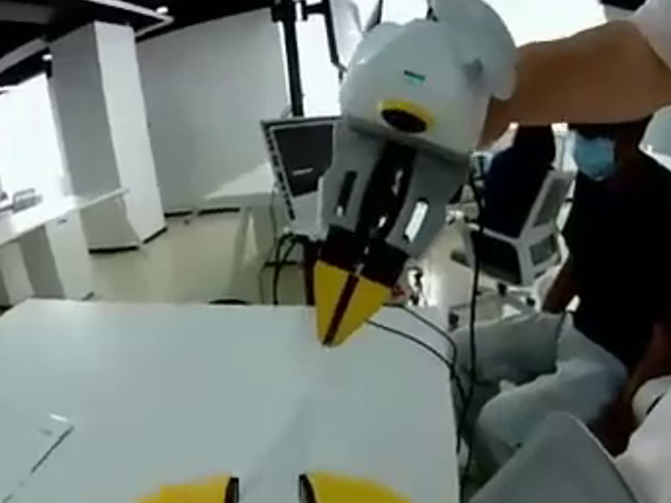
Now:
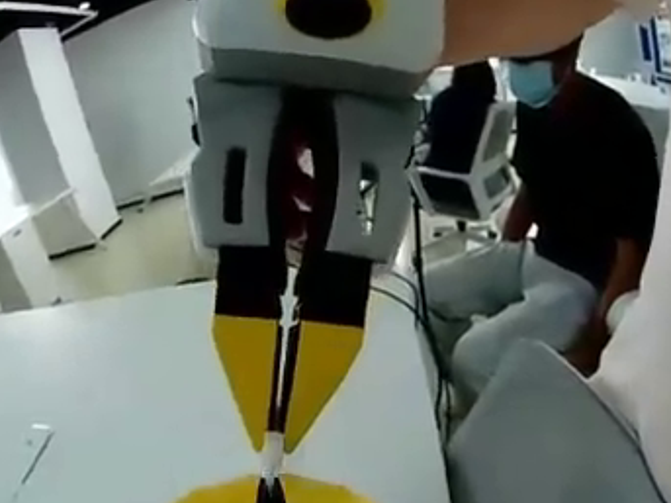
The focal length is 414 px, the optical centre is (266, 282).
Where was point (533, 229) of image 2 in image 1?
[574, 302]
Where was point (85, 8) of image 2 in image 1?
[162, 12]
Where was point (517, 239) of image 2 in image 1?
[556, 311]
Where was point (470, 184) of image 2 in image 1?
[517, 249]
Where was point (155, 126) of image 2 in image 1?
[217, 142]
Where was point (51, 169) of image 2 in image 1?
[106, 165]
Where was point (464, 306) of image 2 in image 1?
[495, 370]
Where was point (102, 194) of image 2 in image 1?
[152, 199]
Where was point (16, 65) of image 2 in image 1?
[87, 56]
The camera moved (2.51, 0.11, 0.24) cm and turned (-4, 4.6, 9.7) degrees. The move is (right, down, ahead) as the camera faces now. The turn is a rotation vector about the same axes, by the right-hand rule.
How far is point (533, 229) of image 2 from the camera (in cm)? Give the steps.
Same point in image 1: (574, 302)
Lens distortion: too large to triangulate
Estimated depth ≈ 94.5 cm
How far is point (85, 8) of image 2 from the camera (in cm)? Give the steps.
Same point in image 1: (162, 12)
Lens distortion: too large to triangulate
Estimated depth ≈ 358.4 cm
